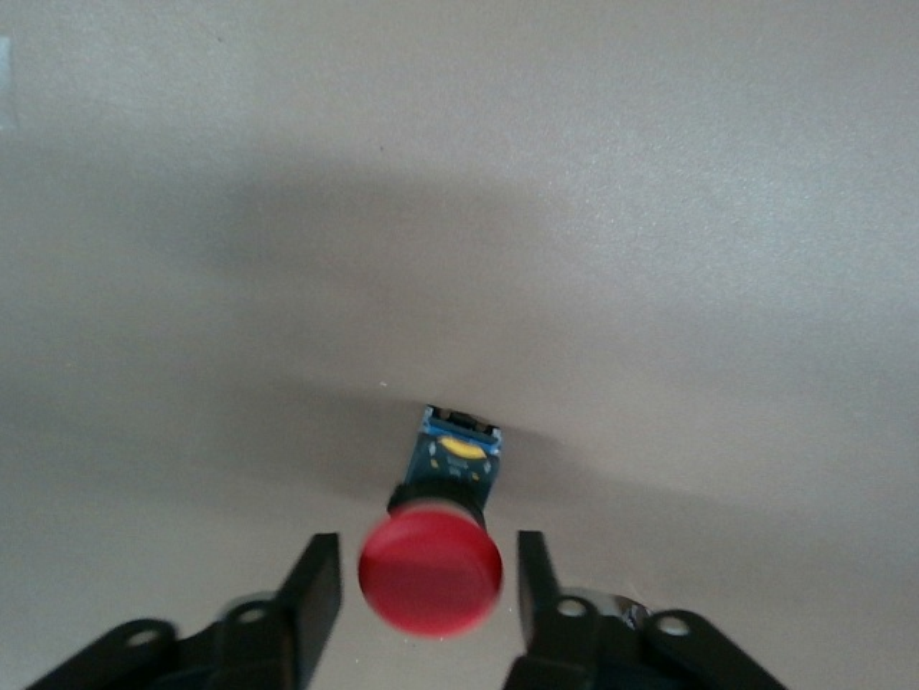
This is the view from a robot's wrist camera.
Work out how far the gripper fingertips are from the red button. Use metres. 0.023
